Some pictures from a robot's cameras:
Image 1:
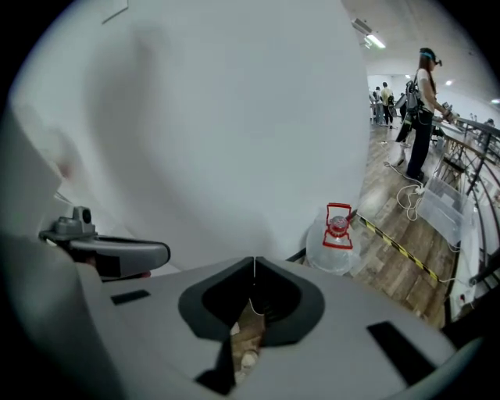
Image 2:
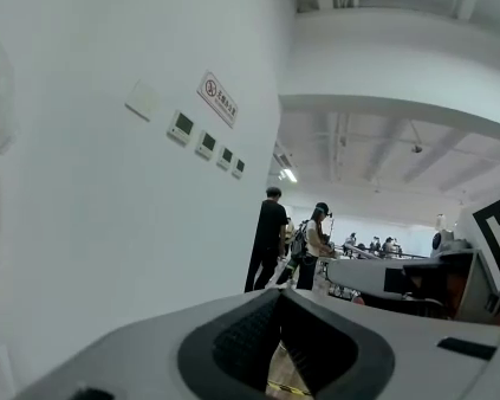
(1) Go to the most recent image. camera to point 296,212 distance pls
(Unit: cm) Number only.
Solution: 544.7
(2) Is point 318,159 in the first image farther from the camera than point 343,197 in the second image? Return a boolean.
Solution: False
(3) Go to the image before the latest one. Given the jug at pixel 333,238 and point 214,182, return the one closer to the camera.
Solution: point 214,182
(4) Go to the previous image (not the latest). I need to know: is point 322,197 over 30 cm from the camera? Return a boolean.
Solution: True
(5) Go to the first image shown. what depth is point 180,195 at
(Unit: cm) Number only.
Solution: 31.4
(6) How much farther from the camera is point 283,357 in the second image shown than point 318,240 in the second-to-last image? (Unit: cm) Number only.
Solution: 90.0
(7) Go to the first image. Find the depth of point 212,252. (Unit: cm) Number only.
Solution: 46.3
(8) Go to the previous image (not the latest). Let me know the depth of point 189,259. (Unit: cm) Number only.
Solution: 43.2
